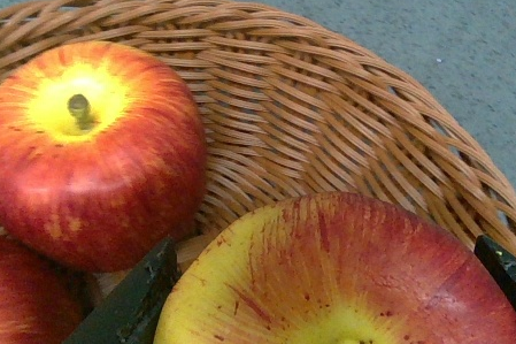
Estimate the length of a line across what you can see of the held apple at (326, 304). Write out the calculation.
Real size: about 5.8 cm
Opposite edges: (164, 304), (510, 304)
Size in the image = 510 - 164 = 346 px
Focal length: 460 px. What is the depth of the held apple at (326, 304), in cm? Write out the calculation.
Depth = focal length * real size / size in the image = 460 * 5.8 / 346 = 7.7 cm
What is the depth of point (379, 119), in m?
0.172
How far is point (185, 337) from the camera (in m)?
0.070
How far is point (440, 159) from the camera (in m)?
0.156
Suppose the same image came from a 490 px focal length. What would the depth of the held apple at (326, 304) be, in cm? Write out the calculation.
Depth = focal length * real size / size in the image = 490 * 5.8 / 346 = 8.2 cm
